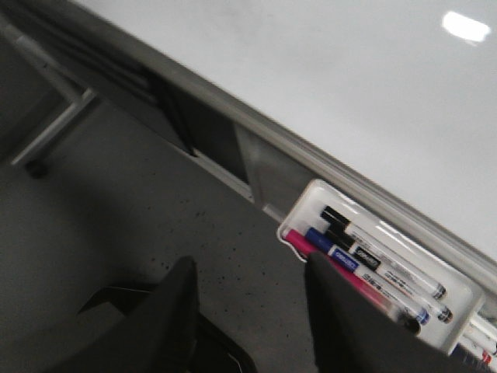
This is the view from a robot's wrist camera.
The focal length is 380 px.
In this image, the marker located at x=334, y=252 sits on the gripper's right.
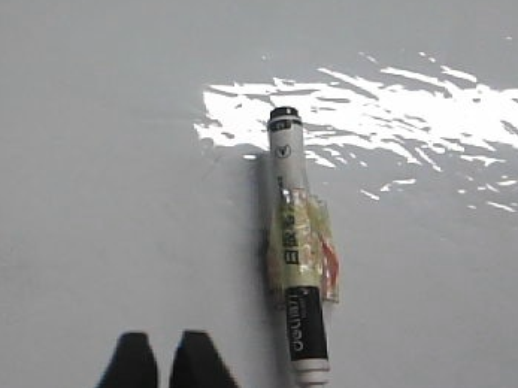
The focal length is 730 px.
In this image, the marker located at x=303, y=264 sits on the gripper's right.
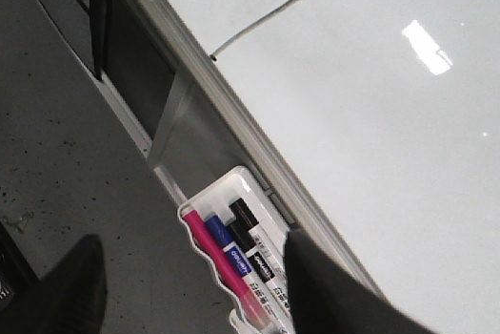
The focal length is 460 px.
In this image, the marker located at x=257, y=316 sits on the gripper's right.
